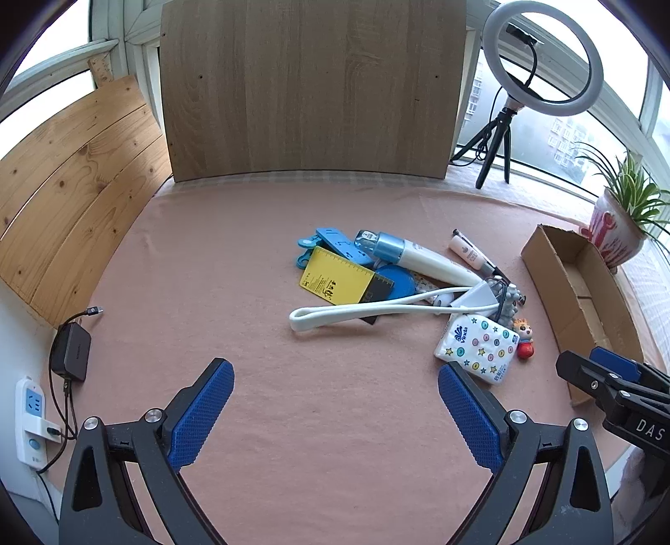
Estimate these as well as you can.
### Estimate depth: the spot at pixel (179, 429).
60 millimeters

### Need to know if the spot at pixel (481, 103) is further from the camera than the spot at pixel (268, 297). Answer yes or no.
yes

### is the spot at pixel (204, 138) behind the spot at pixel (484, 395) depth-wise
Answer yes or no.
yes

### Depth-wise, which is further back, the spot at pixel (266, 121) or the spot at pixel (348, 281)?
the spot at pixel (266, 121)

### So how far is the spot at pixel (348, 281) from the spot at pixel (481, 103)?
558 millimeters

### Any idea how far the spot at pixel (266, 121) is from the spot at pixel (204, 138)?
122 millimeters

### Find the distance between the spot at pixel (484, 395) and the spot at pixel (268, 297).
233 millimeters

